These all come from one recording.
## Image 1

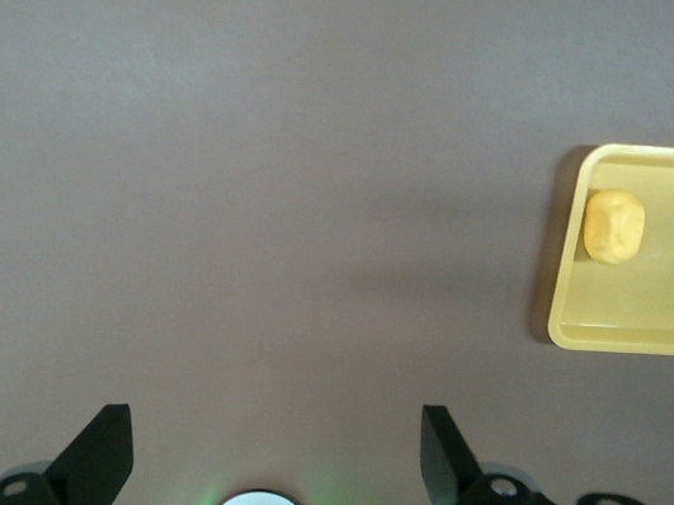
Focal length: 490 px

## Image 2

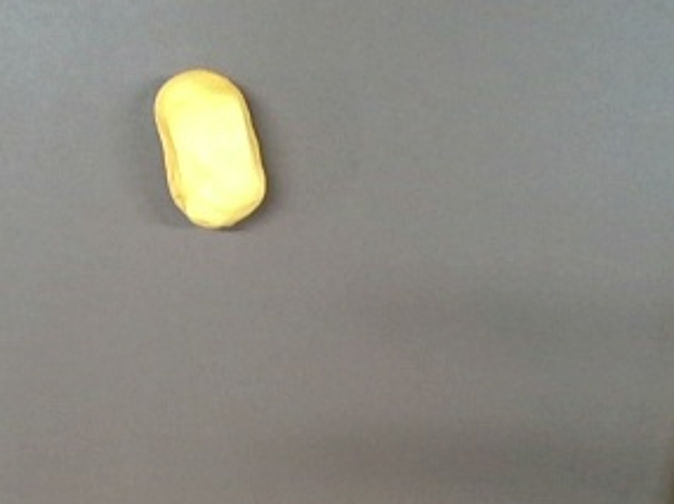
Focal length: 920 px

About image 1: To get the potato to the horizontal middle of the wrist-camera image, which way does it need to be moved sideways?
Left

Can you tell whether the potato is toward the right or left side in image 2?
Left

